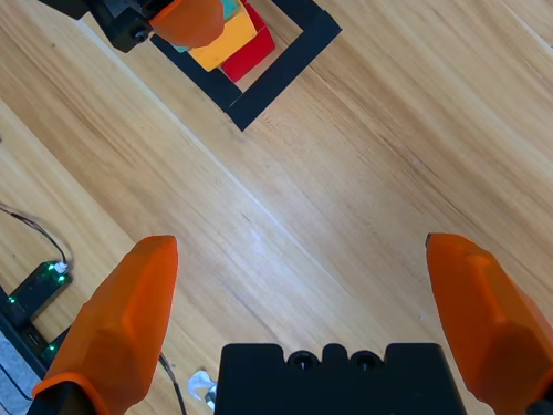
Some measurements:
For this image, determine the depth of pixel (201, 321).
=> 32.9 cm
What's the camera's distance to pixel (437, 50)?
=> 30.4 cm
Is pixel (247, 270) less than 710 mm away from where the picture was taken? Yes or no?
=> Yes
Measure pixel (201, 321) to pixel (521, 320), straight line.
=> 26.7 cm
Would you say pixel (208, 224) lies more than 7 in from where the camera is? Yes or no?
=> Yes
